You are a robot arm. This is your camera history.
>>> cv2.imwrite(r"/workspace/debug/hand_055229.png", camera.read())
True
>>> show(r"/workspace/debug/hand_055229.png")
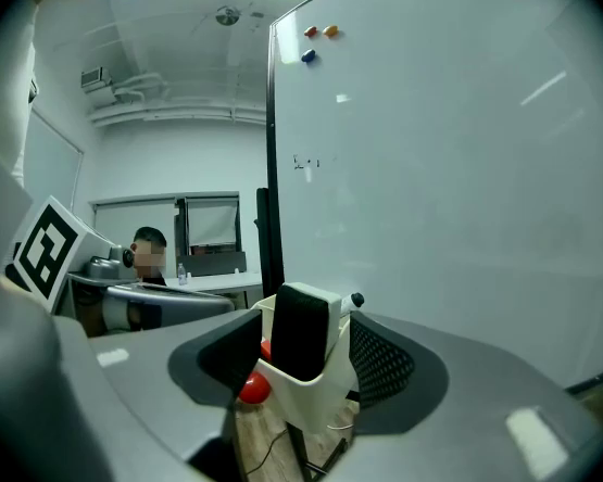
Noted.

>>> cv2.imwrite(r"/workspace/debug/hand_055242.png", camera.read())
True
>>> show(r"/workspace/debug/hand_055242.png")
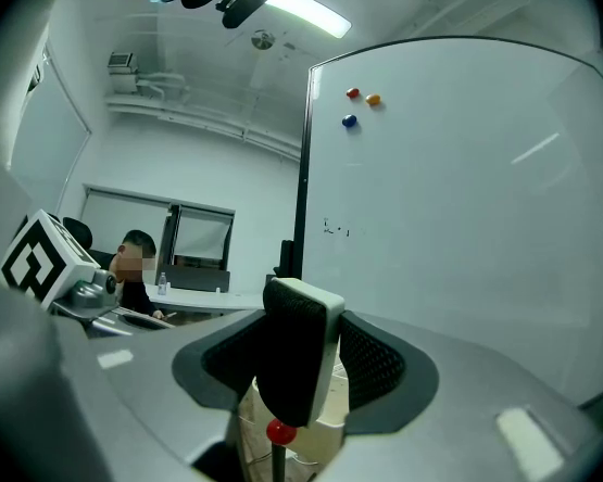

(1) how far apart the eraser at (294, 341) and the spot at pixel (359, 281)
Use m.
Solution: It's about 0.15 metres.
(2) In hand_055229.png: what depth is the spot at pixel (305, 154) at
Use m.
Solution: Close to 0.21 metres.
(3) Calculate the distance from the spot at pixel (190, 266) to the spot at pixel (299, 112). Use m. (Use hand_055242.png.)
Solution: About 2.82 metres.
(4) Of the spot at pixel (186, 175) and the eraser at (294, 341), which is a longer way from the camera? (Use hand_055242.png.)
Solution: I think the spot at pixel (186, 175).
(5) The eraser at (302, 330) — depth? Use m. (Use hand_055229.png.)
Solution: Estimated at 0.12 metres.
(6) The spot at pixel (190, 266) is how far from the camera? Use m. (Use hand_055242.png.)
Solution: 1.96 metres.
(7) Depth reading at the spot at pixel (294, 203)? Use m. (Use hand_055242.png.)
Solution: About 2.42 metres.
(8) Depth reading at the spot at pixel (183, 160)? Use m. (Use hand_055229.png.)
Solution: Roughly 1.72 metres from the viewpoint.
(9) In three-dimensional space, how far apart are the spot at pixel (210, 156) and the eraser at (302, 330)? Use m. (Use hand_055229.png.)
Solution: About 2.40 metres apart.
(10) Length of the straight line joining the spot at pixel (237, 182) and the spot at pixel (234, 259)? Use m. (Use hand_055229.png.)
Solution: Looks like 1.00 metres.
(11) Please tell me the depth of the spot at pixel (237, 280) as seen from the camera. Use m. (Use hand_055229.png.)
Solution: Its depth is about 1.54 metres.
